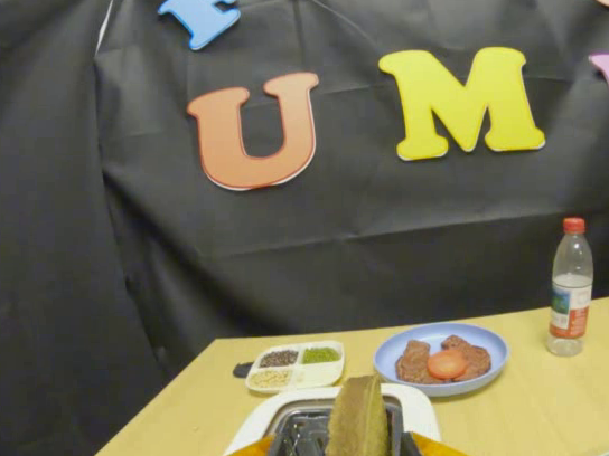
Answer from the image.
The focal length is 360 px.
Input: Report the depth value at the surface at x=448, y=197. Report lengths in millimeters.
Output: About 758 millimeters.
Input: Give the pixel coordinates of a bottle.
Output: x=571, y=290
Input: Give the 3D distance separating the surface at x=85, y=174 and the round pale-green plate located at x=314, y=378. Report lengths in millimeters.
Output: I don't see any round pale-green plate in this image.
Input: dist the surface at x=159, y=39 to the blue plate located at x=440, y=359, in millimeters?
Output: It comes to 1131 millimeters.
